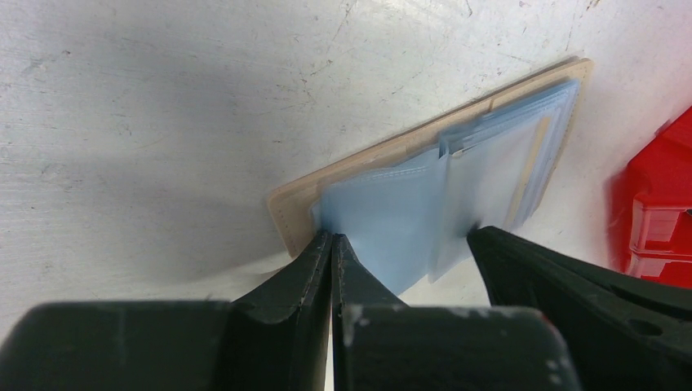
camera-nearest of point (34,123) and point (684,201): Point (34,123).
point (569,206) depth: 26.7 centimetres.
lens-to-point (549,148) distance: 19.2 centimetres.
3D dist point (632,374) to point (34,123): 20.4 centimetres.
camera-nearest of point (632,374) and point (527,195): Point (632,374).
point (431,35) depth (from camera): 12.0 centimetres.
